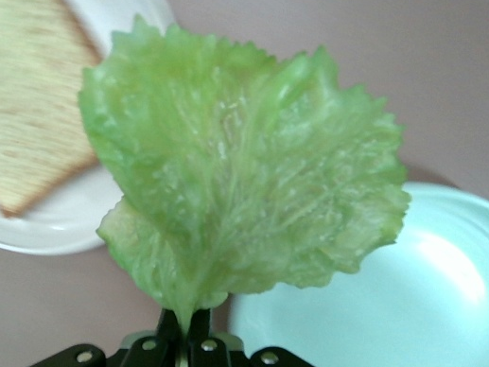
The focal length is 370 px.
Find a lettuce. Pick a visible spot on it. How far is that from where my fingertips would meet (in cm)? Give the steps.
Where the fingertips would meet: pixel (190, 319), depth: about 16.4 cm
Lettuce: pixel (259, 172), depth: about 11.4 cm
Ahead = object depth - fingertip depth = 11.4 - 16.4 = -5.0 cm
Right of the fingertips: about 2.5 cm
Down from the fingertips: about -6.4 cm
Straight-line distance = sqrt(ahead^2 + right^2 + down^2) = sqrt((-5.0)^2 + 2.5^2 + (-6.4)^2) = 8.5 cm
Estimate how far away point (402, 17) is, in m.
0.203
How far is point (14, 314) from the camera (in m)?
0.279
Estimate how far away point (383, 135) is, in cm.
11.8
